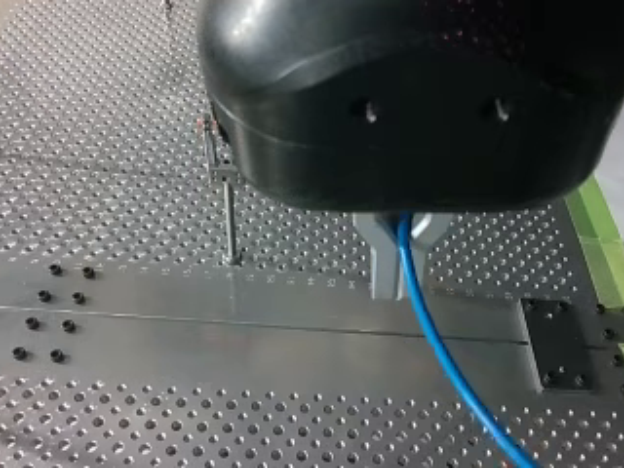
> Looking at this photo, what's the depth of the surface at (172,287), in millimeters? A rough figure will do.
Around 571 millimeters.
> Can you estimate how far the surface at (49,424) is from the surface at (71,41), in millimeters? A rough figure will do.
Roughly 563 millimeters in a straight line.
> checking depth order, the surface at (71,41) or the surface at (291,361) nearer the camera?
Pretty sure it's the surface at (291,361).
